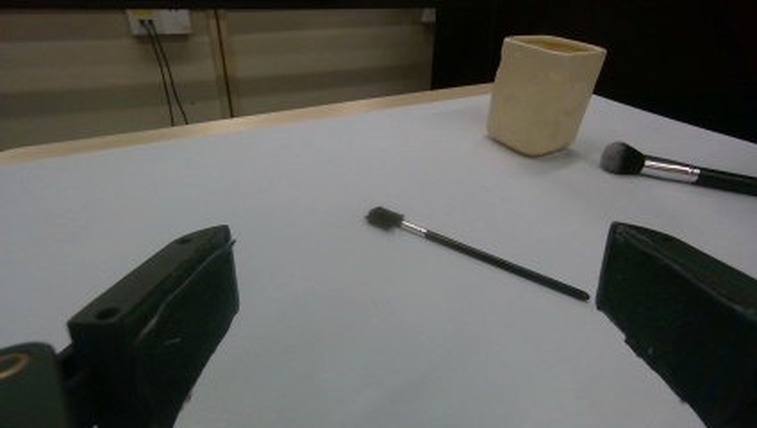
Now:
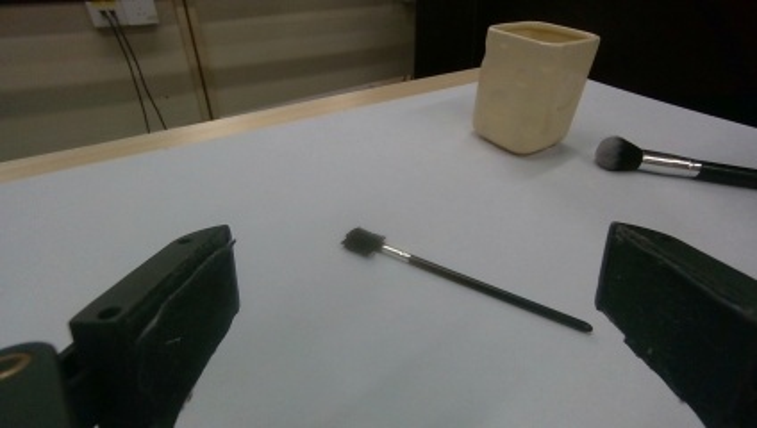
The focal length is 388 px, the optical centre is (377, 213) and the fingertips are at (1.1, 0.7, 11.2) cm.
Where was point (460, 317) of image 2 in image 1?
[471, 283]
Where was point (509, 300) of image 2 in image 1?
[516, 271]
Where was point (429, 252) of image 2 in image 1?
[444, 228]
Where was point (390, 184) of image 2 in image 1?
[408, 173]
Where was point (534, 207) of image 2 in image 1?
[542, 200]
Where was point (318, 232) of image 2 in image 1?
[342, 210]
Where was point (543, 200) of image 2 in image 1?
[550, 195]
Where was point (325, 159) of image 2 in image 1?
[348, 151]
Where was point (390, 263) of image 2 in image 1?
[408, 236]
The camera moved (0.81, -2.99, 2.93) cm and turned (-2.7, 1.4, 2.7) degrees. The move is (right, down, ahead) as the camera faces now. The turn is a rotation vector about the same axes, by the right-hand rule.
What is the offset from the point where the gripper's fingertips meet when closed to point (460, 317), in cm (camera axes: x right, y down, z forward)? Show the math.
Same point in image 1: (471, 283)
Lens distortion: small
Without the rotation = (471, 283) rotated by (2.7, -1.4, -2.7) degrees = (463, 260)
Shift in y = 260 − 317 = -57 px
Pixels from centre = 260 − 213 = 47 px
Depth = (focal length × move down − pixels from centre × move ahead) ÷ shift = (388 × (-2.99) − 47 × 2.93) ÷ (-57) = (-1160.12 − 137.71) ÷ (-57) = -1297.83 ÷ (-57) = 22.8 cm
Right of the camera = (x − centre x) × depth ÷ focal length = (460 − 377) × 22.8 ÷ 388 = 4.9 cm
Down from the camera = (y − centre y) × depth ÷ focal length = (317 − 213) × 22.8 ÷ 388 = 6.1 cm
From the fingertips = (right, down, depth) − fingertips = (4.9, 6.1, 22.8) − (1.1, 0.7, 11.2) = (3.8, 5.4, 11.6) cm
Would closing now pinch that exact spot? no
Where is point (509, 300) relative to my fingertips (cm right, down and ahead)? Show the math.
Same point in image 1: (516, 271)
Lens distortion: small
Without the rotation = (516, 271) rotated by (2.7, -1.4, -2.7) degrees = (507, 246)
Shift in y = 246 − 300 = -54 px
Pixels from centre = 246 − 213 = 33 px
Depth = (focal length × move down − pixels from centre × move ahead) ÷ shift = (388 × (-2.99) − 33 × 2.93) ÷ (-54) = (-1160.12 − 96.69) ÷ (-54) = -1256.81 ÷ (-54) = 23.3 cm
Right of the camera = (x − centre x) × depth ÷ focal length = (509 − 377) × 23.3 ÷ 388 = 7.9 cm
Down from the camera = (y − centre y) × depth ÷ focal length = (300 − 213) × 23.3 ÷ 388 = 5.2 cm
From the fingertips = (right, down, depth) − fingertips = (7.9, 5.2, 23.3) − (1.1, 0.7, 11.2) = (6.8, 4.5, 12.1) cm
Would closing now pinch that exact spot? no
